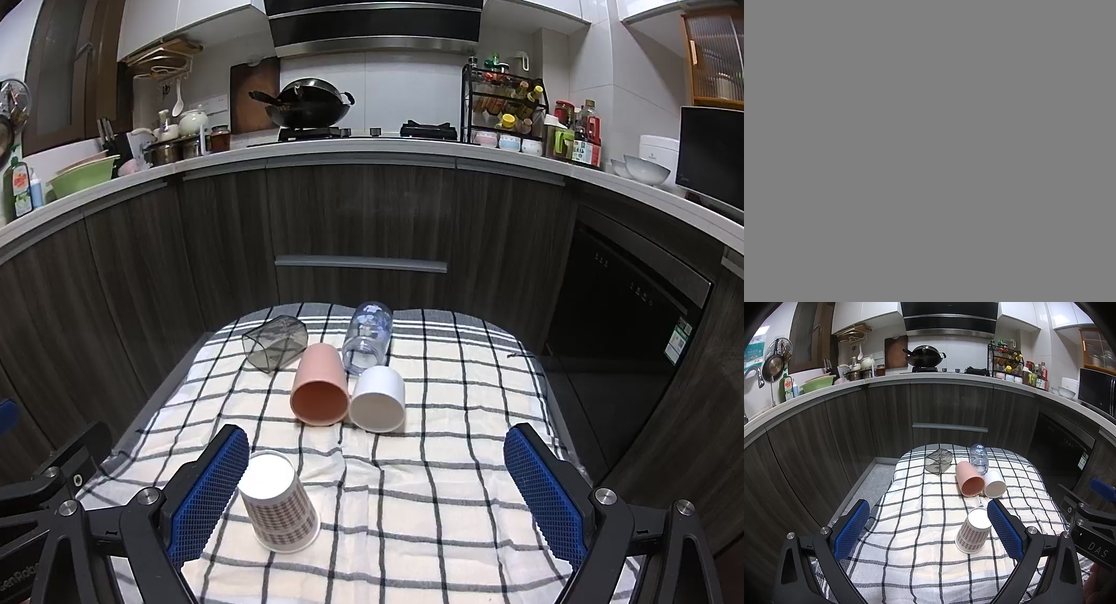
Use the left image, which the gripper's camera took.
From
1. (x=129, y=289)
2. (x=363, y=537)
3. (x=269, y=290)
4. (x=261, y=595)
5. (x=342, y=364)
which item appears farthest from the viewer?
(x=269, y=290)

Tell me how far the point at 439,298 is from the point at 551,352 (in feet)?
1.494

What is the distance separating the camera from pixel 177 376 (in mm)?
1088

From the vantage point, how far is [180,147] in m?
1.316

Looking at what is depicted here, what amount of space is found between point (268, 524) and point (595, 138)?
125.8 cm

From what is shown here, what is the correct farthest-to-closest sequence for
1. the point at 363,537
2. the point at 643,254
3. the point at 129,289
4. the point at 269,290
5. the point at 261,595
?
the point at 269,290, the point at 129,289, the point at 643,254, the point at 363,537, the point at 261,595

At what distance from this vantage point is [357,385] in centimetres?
39.8

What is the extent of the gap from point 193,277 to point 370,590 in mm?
1262

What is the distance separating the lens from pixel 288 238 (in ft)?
3.537

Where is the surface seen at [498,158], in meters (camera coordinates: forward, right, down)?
(0.855, 0.369, -0.431)

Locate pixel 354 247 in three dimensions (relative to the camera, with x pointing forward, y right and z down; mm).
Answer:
(1070, -57, -179)

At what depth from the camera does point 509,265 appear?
3.360 feet

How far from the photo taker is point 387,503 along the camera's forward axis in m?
0.300

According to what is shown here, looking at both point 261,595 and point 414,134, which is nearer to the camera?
point 261,595

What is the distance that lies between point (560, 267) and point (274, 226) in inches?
38.58

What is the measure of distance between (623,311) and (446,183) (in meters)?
0.617

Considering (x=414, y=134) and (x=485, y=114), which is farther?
(x=485, y=114)

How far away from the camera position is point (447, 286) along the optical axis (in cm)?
109.1

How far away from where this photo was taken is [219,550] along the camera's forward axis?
231 millimetres

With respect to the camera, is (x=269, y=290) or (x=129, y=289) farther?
(x=269, y=290)

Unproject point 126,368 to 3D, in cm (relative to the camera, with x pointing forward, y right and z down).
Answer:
(80.8, -78.1, 18.7)

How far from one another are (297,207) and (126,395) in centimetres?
83.1

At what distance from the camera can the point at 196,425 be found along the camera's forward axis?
1.254 ft
